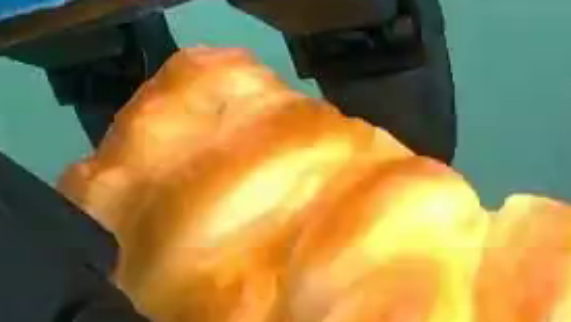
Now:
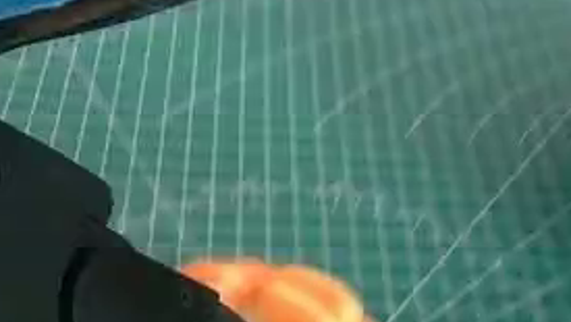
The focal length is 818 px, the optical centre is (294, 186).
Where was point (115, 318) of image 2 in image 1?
on the gripper
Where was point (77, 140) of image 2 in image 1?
out of view
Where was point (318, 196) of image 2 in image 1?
out of view
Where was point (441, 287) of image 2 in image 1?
out of view
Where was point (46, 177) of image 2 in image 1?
on the gripper
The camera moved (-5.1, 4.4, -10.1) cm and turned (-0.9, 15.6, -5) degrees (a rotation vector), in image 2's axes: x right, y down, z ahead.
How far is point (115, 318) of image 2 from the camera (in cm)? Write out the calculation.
Match in image 1: it moves with the camera, so can't triangulate
Estimated depth ≈ 9.6 cm
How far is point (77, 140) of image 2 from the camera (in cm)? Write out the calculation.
Match in image 1: out of view, so can't triangulate
Estimated depth ≈ 28.7 cm
